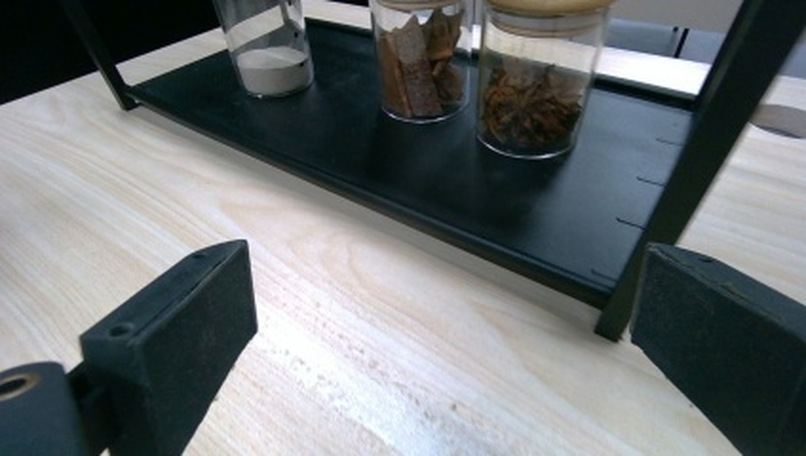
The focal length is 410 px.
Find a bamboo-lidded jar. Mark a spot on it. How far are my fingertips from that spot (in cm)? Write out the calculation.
Where the fingertips would meet: pixel (435, 252), depth ≈ 11.2 cm
Bamboo-lidded jar: pixel (540, 33), depth ≈ 19.6 cm
Ahead = object depth - fingertip depth = 19.6 - 11.2 = 8.4 cm
Right of the fingertips ≈ 5.7 cm
Down from the fingertips ≈ -10.0 cm
Distance = √(ahead² + right² + down²) = √(8.4² + 5.7² + (-10.0)²) = 14.2 cm
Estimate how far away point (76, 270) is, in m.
0.21
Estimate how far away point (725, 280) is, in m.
0.07
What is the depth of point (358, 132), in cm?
27.6
